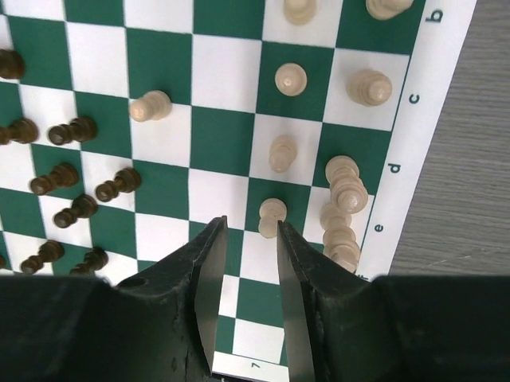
The gripper must shift which way to line up with the board at 216,79, left or right? left
